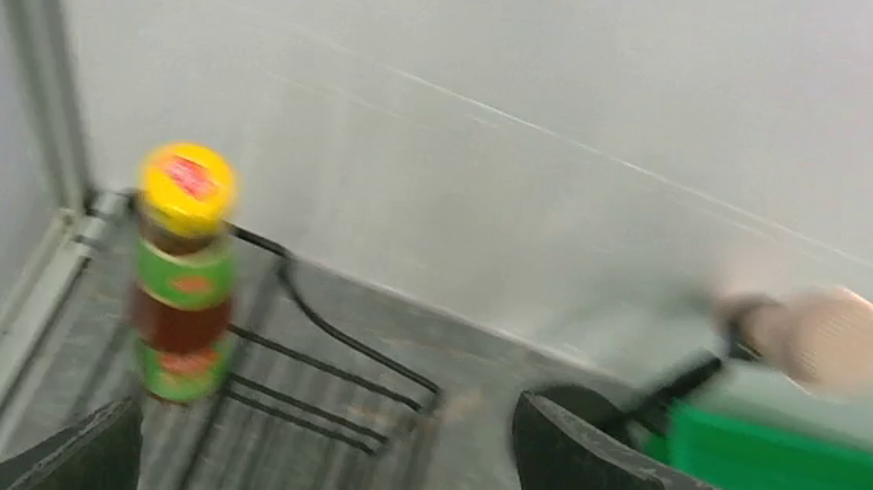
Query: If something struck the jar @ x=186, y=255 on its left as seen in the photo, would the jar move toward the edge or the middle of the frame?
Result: the middle
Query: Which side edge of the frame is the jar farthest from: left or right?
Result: right
